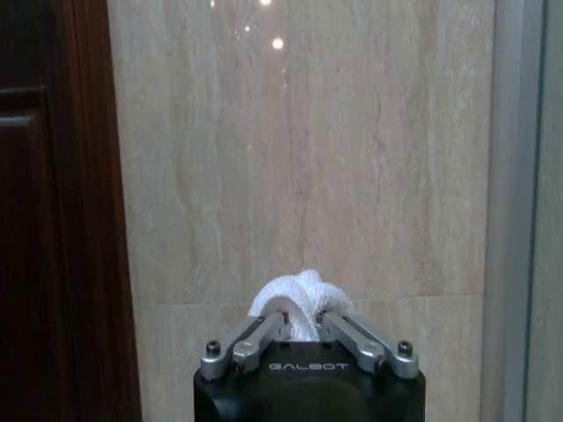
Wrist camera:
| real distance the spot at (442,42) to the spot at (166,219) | 16.0 inches |
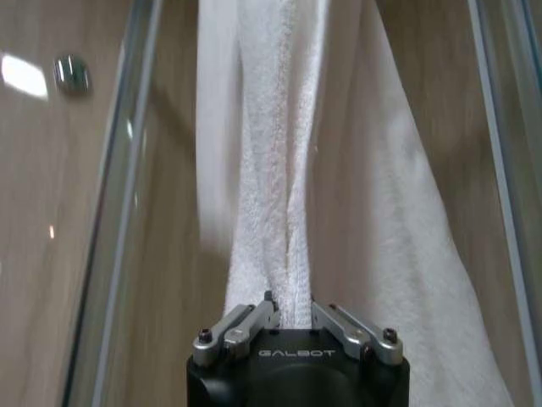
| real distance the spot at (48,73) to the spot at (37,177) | 5.6 inches |
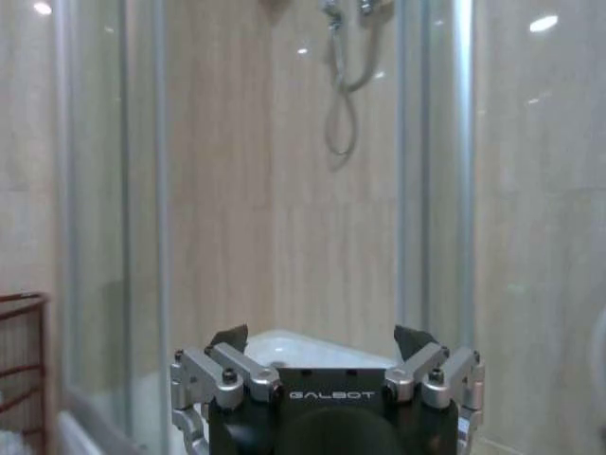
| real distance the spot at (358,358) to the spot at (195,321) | 22.9 inches |
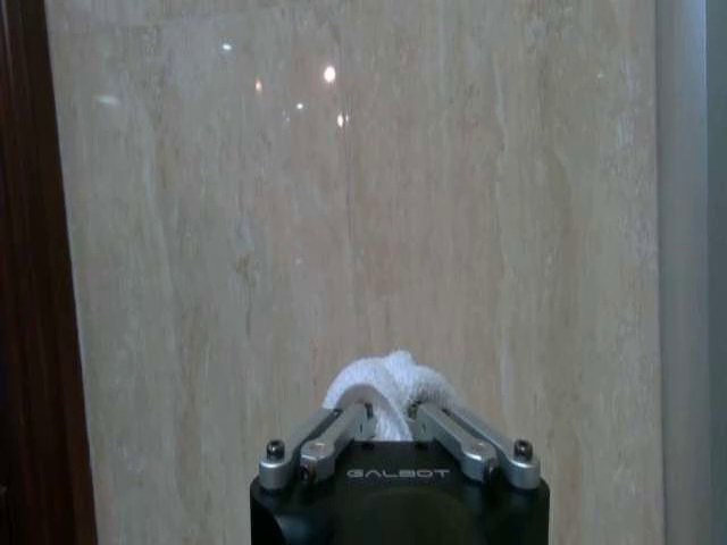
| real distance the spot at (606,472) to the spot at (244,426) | 12.3 inches |
